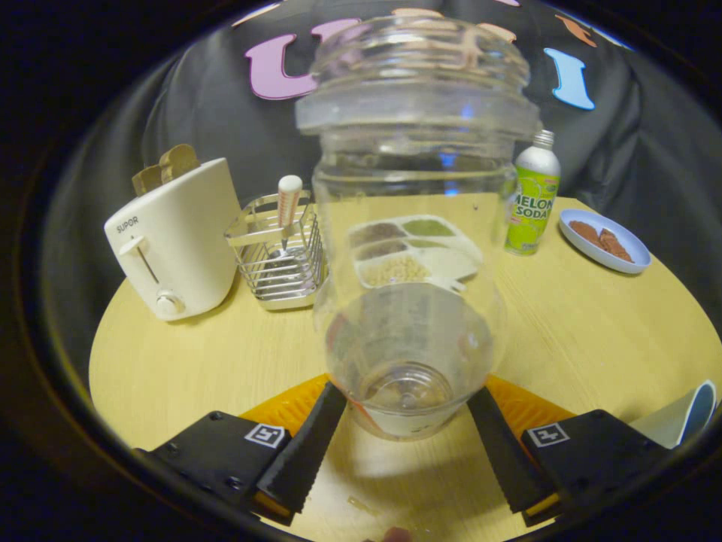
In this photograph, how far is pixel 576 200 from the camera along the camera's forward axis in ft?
1.686

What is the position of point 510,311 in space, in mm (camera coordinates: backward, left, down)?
(-212, -148, 47)

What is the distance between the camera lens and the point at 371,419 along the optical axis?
0.106 m

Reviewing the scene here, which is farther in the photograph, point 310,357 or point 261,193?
point 261,193

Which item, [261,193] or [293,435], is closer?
[293,435]

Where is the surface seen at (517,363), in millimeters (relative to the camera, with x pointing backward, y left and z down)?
(-161, -126, 89)

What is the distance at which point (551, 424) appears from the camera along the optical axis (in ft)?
0.168

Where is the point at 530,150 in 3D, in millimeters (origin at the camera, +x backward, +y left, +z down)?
(-214, -195, -177)

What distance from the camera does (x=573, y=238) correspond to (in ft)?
0.932

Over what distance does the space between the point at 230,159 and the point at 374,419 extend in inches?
27.78

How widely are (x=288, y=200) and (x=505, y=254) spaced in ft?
0.946

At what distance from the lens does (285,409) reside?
3.81 inches

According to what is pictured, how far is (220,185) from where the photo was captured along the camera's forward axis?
10.82 inches

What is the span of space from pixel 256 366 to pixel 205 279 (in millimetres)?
116

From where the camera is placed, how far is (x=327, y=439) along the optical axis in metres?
0.092

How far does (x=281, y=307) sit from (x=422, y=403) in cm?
19.2

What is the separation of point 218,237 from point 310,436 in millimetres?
266

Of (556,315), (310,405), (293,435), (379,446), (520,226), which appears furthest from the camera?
(520,226)

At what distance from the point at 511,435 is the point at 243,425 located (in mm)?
104

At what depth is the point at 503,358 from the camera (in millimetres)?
168

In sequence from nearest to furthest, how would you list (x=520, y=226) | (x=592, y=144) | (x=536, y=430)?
(x=536, y=430) < (x=520, y=226) < (x=592, y=144)

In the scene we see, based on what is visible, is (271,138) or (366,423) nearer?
(366,423)

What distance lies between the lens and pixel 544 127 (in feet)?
1.488
